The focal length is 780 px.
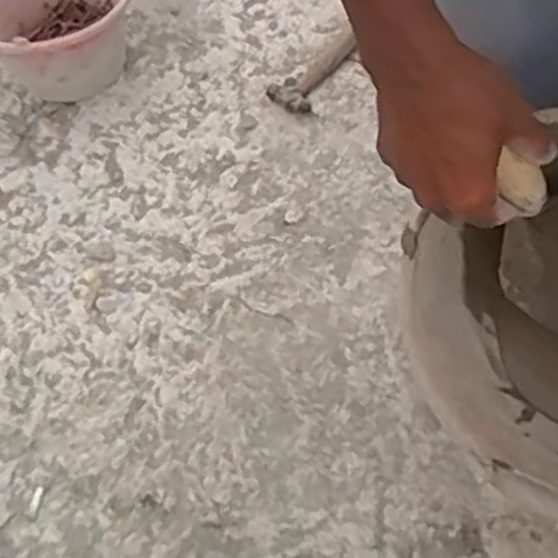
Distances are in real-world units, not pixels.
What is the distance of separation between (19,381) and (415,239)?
1.881 feet

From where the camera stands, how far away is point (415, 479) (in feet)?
2.915

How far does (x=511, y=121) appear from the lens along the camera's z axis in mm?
456

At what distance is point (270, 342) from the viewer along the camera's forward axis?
3.238 ft

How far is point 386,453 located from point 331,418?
0.071 metres

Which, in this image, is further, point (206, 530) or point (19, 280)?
point (19, 280)

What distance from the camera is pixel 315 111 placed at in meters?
1.138

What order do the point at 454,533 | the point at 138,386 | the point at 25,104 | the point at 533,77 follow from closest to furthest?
the point at 533,77
the point at 454,533
the point at 138,386
the point at 25,104

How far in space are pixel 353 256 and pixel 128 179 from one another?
346 mm

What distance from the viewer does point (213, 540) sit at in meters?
0.881

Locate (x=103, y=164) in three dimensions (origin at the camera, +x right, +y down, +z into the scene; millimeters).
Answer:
(-255, -168, 1131)

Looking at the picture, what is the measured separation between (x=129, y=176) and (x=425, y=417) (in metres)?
0.526

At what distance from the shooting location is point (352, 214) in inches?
41.56

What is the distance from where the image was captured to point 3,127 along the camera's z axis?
1177 millimetres

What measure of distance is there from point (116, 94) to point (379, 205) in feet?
1.487

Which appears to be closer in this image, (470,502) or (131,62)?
(470,502)

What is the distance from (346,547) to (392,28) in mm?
614

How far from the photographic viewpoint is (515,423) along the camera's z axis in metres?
0.625

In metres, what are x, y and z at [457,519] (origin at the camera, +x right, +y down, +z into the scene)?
(0.187, 0.245, 0.865)

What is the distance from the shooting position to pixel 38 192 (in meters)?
1.119

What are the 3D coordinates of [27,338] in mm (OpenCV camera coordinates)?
(-313, 69, 1011)

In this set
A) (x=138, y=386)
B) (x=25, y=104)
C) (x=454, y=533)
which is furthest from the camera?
(x=25, y=104)

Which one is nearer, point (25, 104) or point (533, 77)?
point (533, 77)
